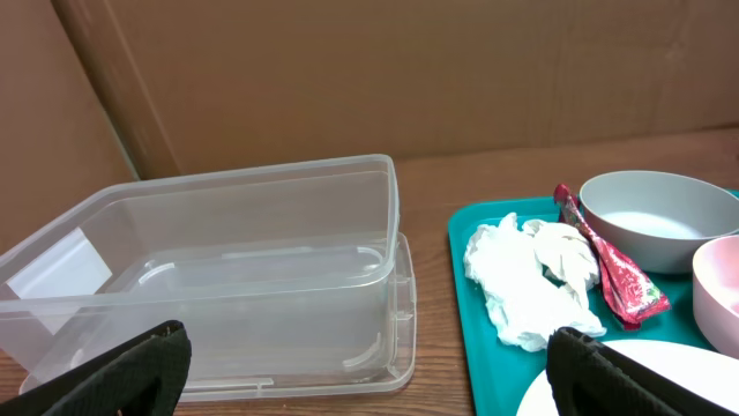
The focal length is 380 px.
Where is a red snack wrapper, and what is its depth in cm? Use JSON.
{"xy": [637, 301], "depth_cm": 27.2}
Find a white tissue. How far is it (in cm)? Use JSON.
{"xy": [532, 307], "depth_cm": 28.0}
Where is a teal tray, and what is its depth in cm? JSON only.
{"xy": [504, 368], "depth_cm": 26.2}
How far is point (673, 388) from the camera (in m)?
0.06
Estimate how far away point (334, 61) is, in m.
0.55
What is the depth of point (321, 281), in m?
0.22
